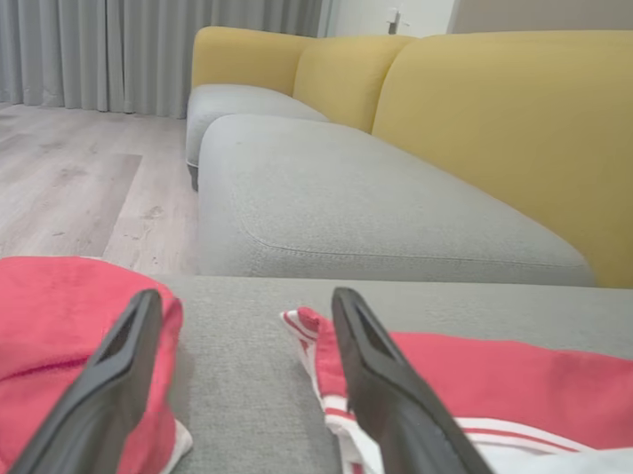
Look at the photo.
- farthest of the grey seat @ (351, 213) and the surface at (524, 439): The grey seat @ (351, 213).
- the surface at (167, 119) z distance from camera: 314.2 cm.
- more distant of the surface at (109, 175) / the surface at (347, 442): The surface at (109, 175).
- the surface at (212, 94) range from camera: 197.6 cm.
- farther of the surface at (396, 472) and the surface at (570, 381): The surface at (570, 381).
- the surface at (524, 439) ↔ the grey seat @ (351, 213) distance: 45.4 cm.
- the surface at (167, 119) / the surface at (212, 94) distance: 133.9 cm.
